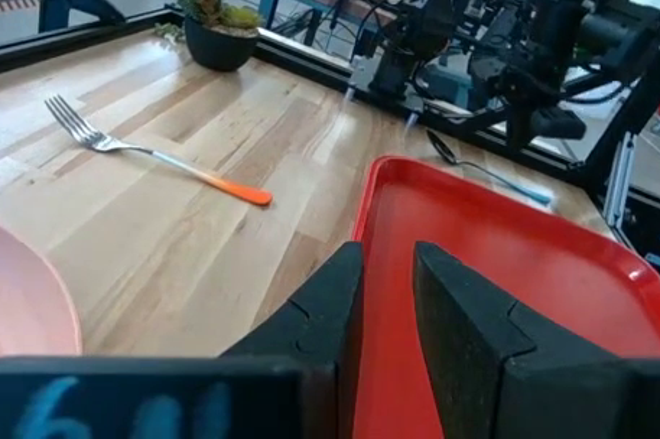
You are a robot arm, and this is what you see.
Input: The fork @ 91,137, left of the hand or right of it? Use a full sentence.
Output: For alignment with the fork @ 91,137, the direction of travel is left.
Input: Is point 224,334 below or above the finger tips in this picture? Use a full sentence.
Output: In the picture, point 224,334 is below the finger tips.
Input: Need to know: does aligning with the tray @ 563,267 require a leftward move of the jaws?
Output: No.
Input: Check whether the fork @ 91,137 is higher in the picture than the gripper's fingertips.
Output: Yes.
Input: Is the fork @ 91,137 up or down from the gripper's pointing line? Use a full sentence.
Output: To aim directly at the fork @ 91,137, the end effector must shift, in its own frame, down.
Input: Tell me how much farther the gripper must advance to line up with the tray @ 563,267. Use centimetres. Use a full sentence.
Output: The remaining forward travel before the fingers are even with the tray @ 563,267 is 33.8cm.
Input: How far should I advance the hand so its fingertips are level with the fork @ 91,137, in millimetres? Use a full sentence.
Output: The approach depth from the fingertips to the fork @ 91,137 is about 301mm.
